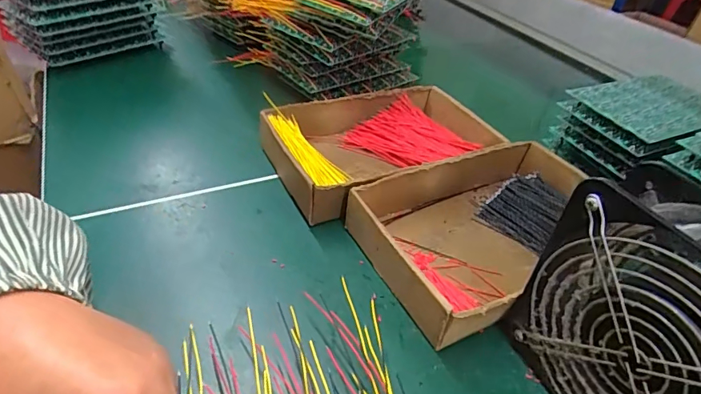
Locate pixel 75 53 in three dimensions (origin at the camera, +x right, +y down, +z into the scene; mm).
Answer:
(-375, -196, 619)

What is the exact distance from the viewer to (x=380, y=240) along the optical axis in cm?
36.0

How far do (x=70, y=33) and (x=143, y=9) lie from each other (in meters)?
0.12

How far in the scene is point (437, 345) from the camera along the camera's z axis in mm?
322

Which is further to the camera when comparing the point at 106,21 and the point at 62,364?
the point at 106,21

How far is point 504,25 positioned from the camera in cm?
112.5

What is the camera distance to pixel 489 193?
0.48m

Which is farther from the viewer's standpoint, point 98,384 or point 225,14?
point 225,14

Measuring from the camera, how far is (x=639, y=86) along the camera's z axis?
1.759ft

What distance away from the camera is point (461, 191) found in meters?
0.48

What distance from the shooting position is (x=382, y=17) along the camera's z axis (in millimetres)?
530

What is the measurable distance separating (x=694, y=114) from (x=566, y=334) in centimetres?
37.4

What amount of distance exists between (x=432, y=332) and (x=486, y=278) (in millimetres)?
90

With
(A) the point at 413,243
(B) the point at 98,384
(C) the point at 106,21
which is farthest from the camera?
(C) the point at 106,21

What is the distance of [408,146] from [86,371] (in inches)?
15.47

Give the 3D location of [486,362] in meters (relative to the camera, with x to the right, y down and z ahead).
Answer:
(0.098, 0.119, 0.326)

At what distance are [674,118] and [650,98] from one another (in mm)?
43

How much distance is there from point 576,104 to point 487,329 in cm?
29.9

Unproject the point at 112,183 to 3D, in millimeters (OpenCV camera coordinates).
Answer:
(-241, -13, 458)

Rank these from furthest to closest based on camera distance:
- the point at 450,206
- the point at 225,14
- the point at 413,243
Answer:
the point at 225,14
the point at 450,206
the point at 413,243

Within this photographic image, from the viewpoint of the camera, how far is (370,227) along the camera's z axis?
0.37 meters

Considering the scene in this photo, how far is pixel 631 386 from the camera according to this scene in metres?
0.25

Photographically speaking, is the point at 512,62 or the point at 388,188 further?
the point at 512,62
